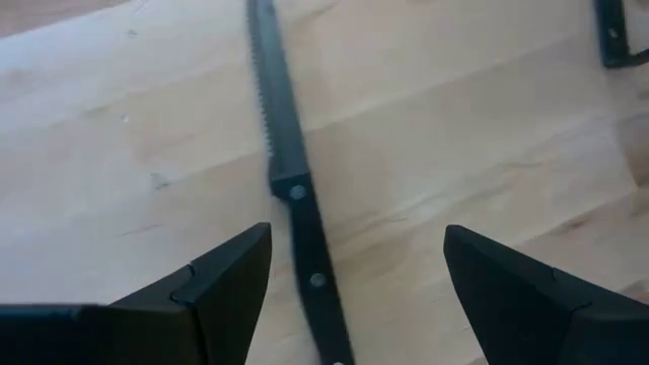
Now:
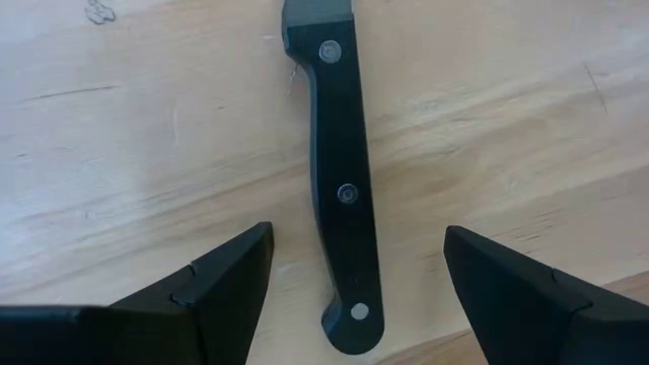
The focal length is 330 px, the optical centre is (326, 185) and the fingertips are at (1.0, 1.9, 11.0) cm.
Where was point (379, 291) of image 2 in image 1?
[351, 354]
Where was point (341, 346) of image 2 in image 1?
out of view
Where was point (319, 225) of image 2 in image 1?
[303, 305]
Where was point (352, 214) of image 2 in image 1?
[323, 294]
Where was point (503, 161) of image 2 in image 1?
[428, 246]
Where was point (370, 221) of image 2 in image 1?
[337, 300]
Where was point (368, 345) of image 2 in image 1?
out of view
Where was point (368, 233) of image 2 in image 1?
[337, 308]
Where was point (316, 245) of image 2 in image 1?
[302, 321]
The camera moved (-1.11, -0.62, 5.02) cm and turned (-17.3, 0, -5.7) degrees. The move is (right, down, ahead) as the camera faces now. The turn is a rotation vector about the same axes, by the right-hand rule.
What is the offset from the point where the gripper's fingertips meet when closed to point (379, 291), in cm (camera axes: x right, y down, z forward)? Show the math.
In image 1: (351, 354)
Lens distortion: small
With the camera's turn undone = (351, 354) rotated by (17.3, 0, 5.7) degrees = (338, 244)
Shift in y = 244 - 291 = -47 px
Pixels from centre = 244 - 185 = 59 px
Depth = (focal length * move down - pixels from centre * move ahead) / shift = (330 * (-0.62) - 59 * 5.02) / (-47) = (-204.6 - 296.18) / (-47) = -500.78 / (-47) = 10.7 cm
Right of the camera = (x - centre x) * depth / focal length = (379 - 326) * 10.7 / 330 = 1.7 cm
Down from the camera = (y - centre y) * depth / focal length = (291 - 185) * 10.7 / 330 = 3.4 cm
From the fingertips = (right, down, depth) - fingertips = (1.7, 3.4, 10.7) - (1.0, 1.9, 11.0) = (0.7, 1.5, -0.3) cm
Between the fingers? maybe
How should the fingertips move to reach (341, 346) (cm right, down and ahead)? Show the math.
In image 1: out of view, so can't triangulate
Depth by eye: about 10.4 cm
Right of the camera = (x - centre x) * depth / focal length = (341 - 326) * 10.4 / 330 = 0.5 cm
Down from the camera = (y - centre y) * depth / focal length = (346 - 185) * 10.4 / 330 = 5.1 cm
From the fingertips = (right, down, depth) - fingertips = (0.5, 5.1, 10.4) - (1.0, 1.9, 11.0) = (-0.5, 3.2, -0.6) cm
Between the fingers? no
